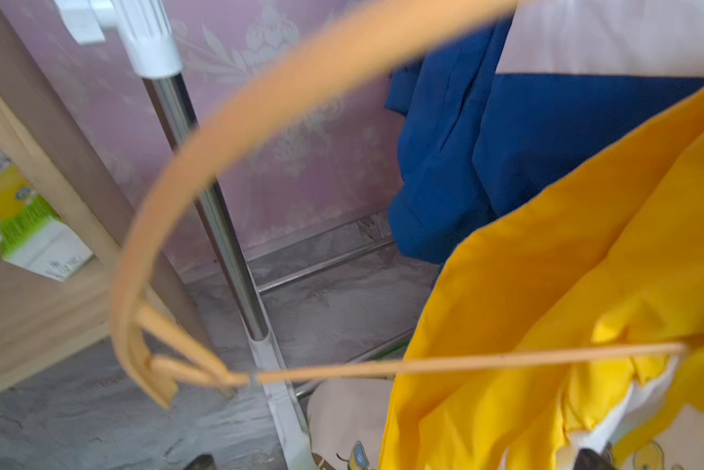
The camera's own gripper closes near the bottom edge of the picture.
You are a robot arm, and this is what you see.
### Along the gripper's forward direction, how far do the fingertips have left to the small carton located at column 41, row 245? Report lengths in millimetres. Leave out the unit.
183

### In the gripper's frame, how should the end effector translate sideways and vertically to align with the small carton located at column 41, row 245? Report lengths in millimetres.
left 264 / down 22

